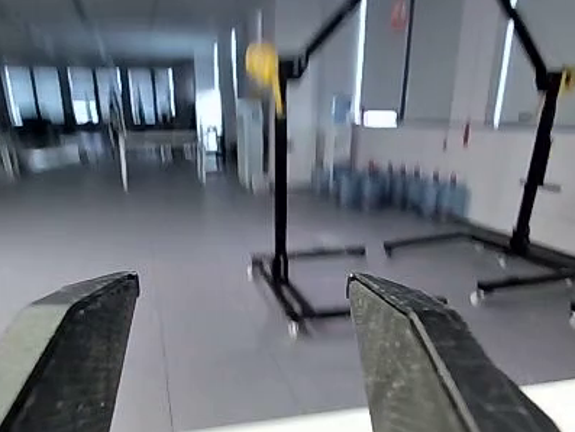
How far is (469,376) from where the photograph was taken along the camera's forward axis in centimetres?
6.1

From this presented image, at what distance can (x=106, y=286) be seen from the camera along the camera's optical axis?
8.1cm

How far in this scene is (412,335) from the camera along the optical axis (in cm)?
6.9

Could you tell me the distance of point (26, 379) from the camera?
0.180 feet

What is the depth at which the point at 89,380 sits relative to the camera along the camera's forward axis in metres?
0.070

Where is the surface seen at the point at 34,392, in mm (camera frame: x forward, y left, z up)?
(54, 33, -23)

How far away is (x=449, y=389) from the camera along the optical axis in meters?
0.059

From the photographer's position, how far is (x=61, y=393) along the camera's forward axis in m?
0.061

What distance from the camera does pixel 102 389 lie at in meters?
0.075

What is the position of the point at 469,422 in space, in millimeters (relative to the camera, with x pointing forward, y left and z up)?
(55, -23, -26)

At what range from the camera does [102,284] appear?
3.23 inches
